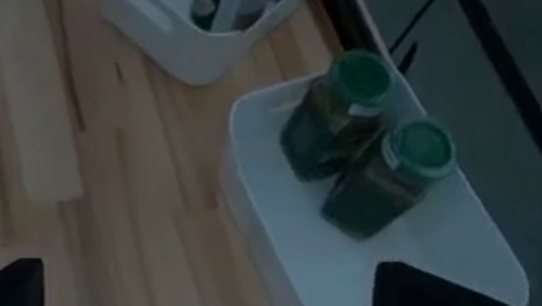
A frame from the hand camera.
Of the spot at pixel 507,129 and the spot at pixel 502,246, the one sitting further away is the spot at pixel 507,129.
From the viewpoint of this photo, the spot at pixel 301,244 is 18.0 inches away.
Looking at the spot at pixel 294,34 and the spot at pixel 231,192, the camera sits closer to the spot at pixel 231,192.
The spot at pixel 435,286 appears at a camera distance of 3.9 inches.
